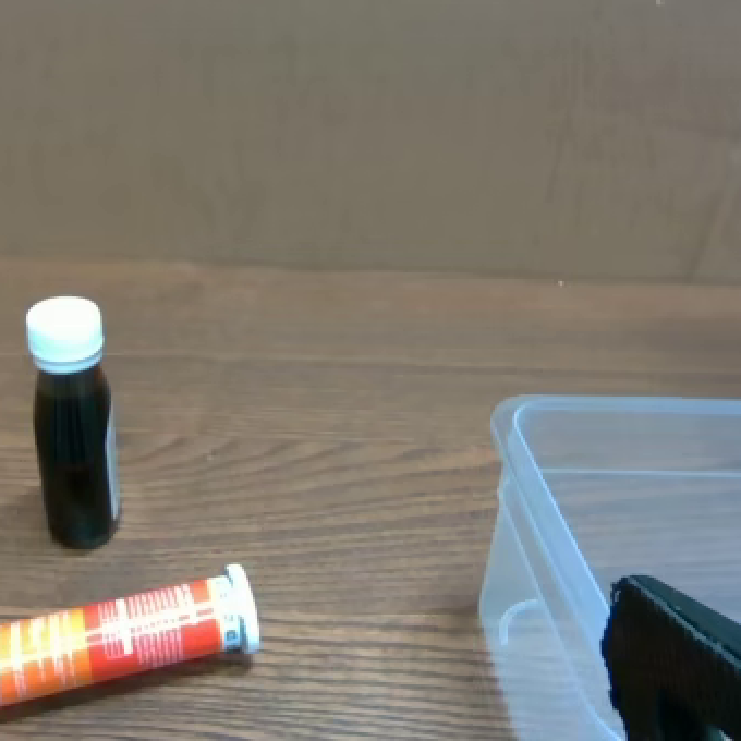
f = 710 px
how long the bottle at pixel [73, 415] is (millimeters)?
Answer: 116
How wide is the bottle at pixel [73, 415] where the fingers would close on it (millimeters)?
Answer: 31
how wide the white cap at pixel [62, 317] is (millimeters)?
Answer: 28
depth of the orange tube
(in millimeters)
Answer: 246
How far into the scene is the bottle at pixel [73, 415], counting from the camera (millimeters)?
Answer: 291
